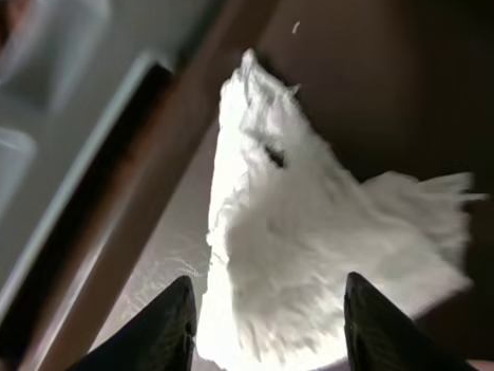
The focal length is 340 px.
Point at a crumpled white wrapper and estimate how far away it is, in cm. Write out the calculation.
Location: (319, 244)
Edges: (209, 207), (468, 233)
Size in pixels = sqrt((468 - 209)^2 + (233 - 207)^2) = 260 px
Physical size ≈ 10.5 cm
Distance = focal length * physical size / size in pixels = 340 * 10.5 / 260 = 13.7 cm
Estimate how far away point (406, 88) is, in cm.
14.0
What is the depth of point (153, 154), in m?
0.140
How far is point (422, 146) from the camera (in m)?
0.140
